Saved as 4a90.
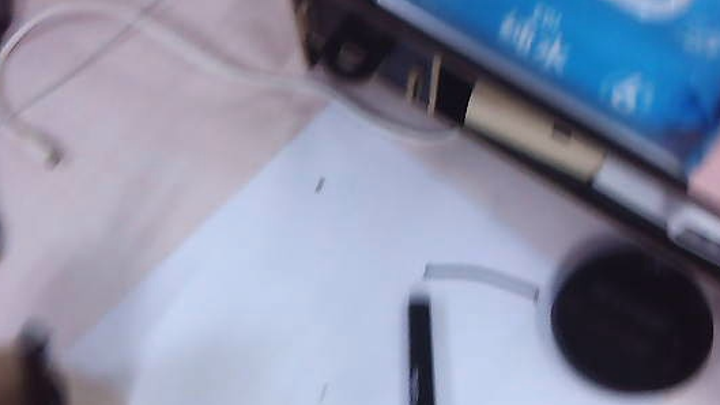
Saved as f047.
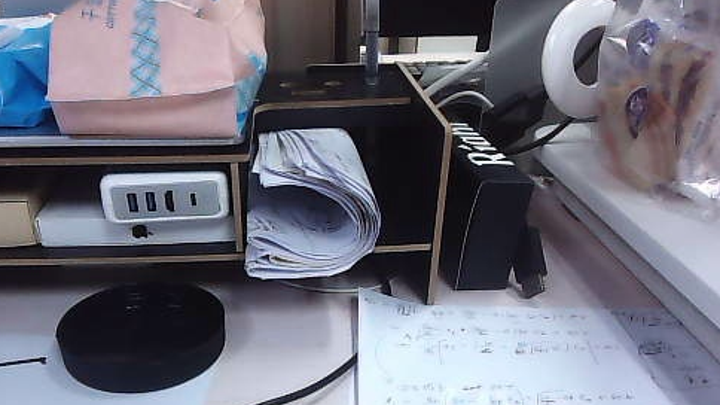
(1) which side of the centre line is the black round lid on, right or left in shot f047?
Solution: Left
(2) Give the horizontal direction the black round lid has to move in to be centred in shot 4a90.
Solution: Left
